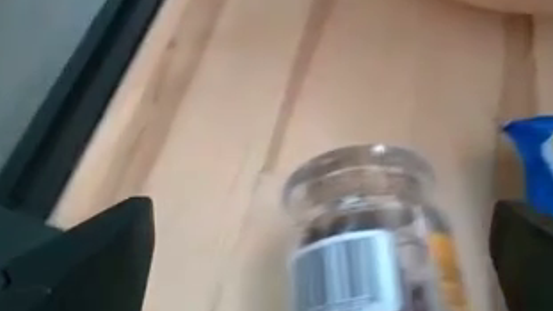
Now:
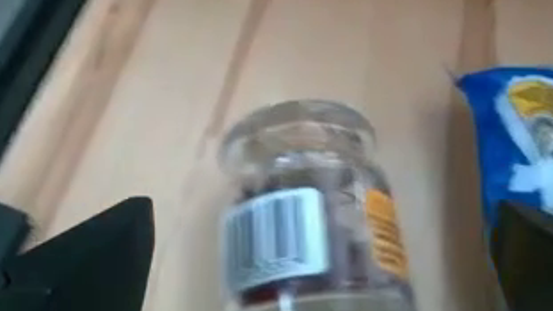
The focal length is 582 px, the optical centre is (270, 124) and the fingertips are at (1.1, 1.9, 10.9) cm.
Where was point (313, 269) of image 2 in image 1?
[386, 309]
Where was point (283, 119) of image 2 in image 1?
[346, 164]
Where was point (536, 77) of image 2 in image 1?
out of view
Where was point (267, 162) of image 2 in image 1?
[331, 204]
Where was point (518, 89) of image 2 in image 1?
out of view
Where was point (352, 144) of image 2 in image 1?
[411, 187]
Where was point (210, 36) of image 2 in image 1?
[262, 75]
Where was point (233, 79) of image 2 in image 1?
[286, 117]
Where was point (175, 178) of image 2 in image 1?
[233, 214]
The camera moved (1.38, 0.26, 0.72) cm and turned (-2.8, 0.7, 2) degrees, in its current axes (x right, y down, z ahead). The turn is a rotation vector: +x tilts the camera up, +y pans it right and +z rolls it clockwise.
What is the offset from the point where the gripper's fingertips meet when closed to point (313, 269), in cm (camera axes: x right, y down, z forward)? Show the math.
In image 1: (386, 309)
Lens distortion: small
Without the rotation = (386, 309) rotated by (2.8, -0.7, -2) degrees = (383, 274)
Disparity in x = 383 - 313 = 70 px
Pixels from centre = 383 - 270 = 113 px
Depth = (focal length * move right - pixels from centre * move ahead) / disparity = (582 * 1.38 - 113 * 0.72) / 70 = (803.16 - 81.36) / 70 = 721.8 / 70 = 10.3 cm
Right of the camera = (x - centre x) * depth / focal length = (313 - 270) * 10.3 / 582 = 0.8 cm
Down from the camera = (y - centre y) * depth / focal length = (269 - 124) * 10.3 / 582 = 2.6 cm
Offset = (right, down, depth) - fingertips = (0.8, 2.6, 10.3) - (1.1, 1.9, 10.9) = (-0.3, 0.7, -0.6) cm
Would closing now pinch that exact spot? yes
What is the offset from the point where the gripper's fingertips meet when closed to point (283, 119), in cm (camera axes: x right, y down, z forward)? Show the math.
In image 1: (346, 164)
Lens distortion: small
Without the rotation = (346, 164) rotated by (2.8, -0.7, -2) degrees = (339, 133)
Disparity in x = 339 - 283 = 56 px
Pixels from centre = 339 - 270 = 69 px
Depth = (focal length * move right - pixels from centre * move ahead) / disparity = (582 * 1.38 - 69 * 0.72) / 56 = (803.16 - 49.68) / 56 = 753.48 / 56 = 13.5 cm
Right of the camera = (x - centre x) * depth / focal length = (283 - 270) * 13.5 / 582 = 0.3 cm
Down from the camera = (y - centre y) * depth / focal length = (119 - 124) * 13.5 / 582 = -0.1 cm
Offset = (right, down, depth) - fingertips = (0.3, -0.1, 13.5) - (1.1, 1.9, 10.9) = (-0.8, -2.0, 2.6) cm
Would closing now pinch that exact spot? no
